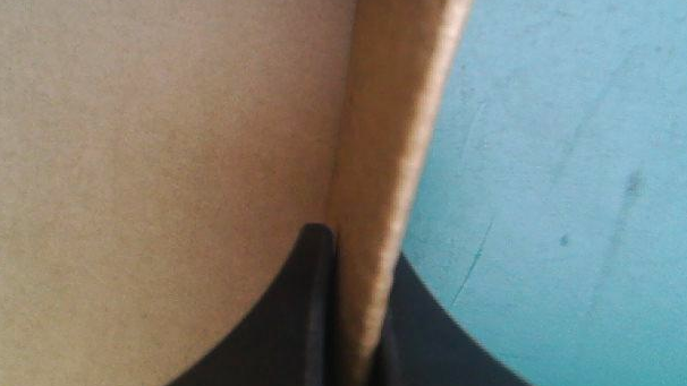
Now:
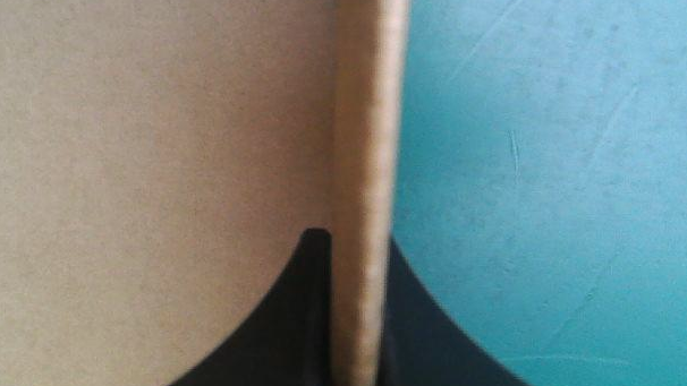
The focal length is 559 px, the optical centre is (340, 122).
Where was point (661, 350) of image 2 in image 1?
[538, 285]
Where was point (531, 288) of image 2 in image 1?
[444, 243]
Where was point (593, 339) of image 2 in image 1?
[490, 279]
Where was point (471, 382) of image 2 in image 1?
on the gripper
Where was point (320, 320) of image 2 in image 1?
on the gripper
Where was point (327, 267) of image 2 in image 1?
on the gripper
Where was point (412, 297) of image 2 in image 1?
on the gripper
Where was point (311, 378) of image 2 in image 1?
on the gripper
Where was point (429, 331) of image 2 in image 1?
on the gripper
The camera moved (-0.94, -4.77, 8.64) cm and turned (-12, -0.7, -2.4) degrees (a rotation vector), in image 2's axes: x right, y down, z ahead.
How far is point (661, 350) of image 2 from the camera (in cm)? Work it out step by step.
Match in image 1: (538, 285)
Lens distortion: small
Corrected for the turn = (538, 285) rotated by (12, 0.7, 2.4) degrees = (533, 172)
Disparity in y = 172 − 350 = -178 px
Pixels from centre = 172 − 122 = 50 px
Depth = (focal length × move down − pixels from centre × move ahead) / disparity = (559 × (-4.77) − 50 × 8.64) / (-178) = (-2666.43 − 432) / (-178) = -3098.43 / (-178) = 17.4 cm
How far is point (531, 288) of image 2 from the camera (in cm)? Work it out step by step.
Match in image 1: (444, 243)
Lens distortion: small
Corrected for the turn = (444, 243) rotated by (12, 0.7, 2.4) degrees = (446, 129)
Disparity in y = 129 − 288 = -159 px
Pixels from centre = 129 − 122 = 7 px
Depth = (focal length × move down − pixels from centre × move ahead) / disparity = (559 × (-4.77) − 7 × 8.64) / (-159) = (-2666.43 − 60.48) / (-159) = -2726.91 / (-159) = 17.2 cm
